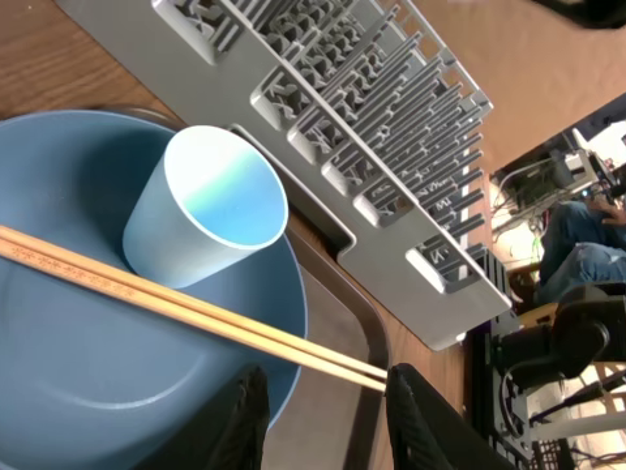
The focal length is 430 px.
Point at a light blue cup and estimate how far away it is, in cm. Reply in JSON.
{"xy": [210, 210], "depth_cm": 27.7}
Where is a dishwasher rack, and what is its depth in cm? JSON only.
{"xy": [329, 77], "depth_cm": 53.3}
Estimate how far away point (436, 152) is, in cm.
54.9
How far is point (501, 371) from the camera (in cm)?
47.5
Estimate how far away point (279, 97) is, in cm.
33.4
